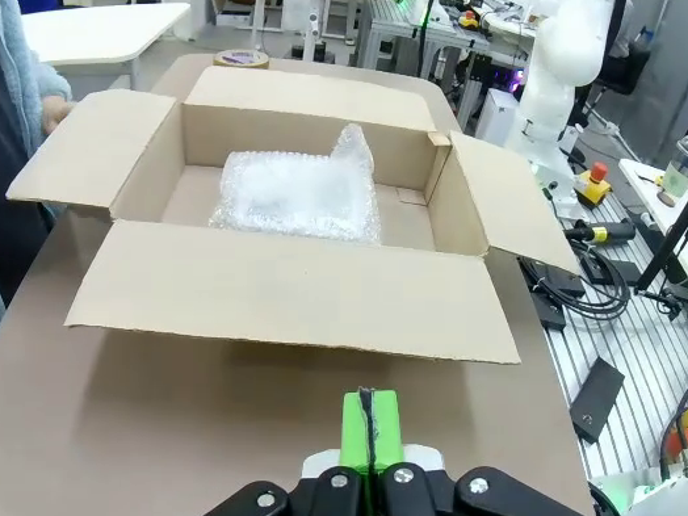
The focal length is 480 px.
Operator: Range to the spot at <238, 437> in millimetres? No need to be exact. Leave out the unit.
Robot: 373
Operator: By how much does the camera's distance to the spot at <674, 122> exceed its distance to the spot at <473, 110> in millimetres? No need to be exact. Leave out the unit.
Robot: 423
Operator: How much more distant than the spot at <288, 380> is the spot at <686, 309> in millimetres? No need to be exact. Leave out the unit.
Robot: 414
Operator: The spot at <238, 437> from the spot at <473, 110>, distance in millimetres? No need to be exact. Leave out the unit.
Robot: 2622
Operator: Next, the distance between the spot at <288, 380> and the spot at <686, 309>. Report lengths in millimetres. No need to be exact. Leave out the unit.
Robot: 895
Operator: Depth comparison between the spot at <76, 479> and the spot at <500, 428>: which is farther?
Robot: spot at <500, 428>
